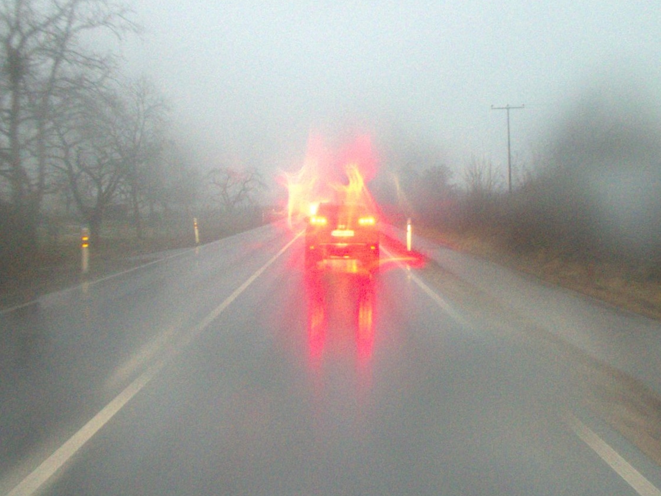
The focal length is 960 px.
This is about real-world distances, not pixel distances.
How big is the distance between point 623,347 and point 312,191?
10813mm

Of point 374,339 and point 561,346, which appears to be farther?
point 374,339

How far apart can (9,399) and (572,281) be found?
15.6 meters

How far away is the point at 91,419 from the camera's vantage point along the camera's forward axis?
266 inches

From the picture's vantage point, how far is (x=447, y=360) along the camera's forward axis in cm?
965

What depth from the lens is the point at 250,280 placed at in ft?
62.6

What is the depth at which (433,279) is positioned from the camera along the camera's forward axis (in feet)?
66.8

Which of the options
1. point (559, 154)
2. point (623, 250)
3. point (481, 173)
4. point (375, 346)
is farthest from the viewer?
point (481, 173)

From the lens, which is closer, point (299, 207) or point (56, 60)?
point (299, 207)

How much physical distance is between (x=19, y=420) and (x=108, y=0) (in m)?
21.1

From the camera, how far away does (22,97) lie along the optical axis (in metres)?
29.1

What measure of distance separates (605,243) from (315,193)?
8.41 metres

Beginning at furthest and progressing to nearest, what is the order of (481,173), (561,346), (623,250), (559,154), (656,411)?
(481,173), (559,154), (623,250), (561,346), (656,411)

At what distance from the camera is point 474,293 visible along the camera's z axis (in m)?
18.2

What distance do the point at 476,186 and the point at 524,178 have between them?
10.7 m

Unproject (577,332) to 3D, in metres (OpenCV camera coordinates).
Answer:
(3.44, 1.12, 13.28)

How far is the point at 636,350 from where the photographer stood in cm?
1130

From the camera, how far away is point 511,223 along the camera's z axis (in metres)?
34.8

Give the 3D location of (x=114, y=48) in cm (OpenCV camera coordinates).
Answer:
(-618, -543, 2741)

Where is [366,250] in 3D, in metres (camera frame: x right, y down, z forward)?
(0.79, 0.04, 21.29)

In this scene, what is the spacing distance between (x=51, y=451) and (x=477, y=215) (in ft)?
127

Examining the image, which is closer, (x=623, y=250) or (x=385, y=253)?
(x=385, y=253)

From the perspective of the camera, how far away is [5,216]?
27.9 meters
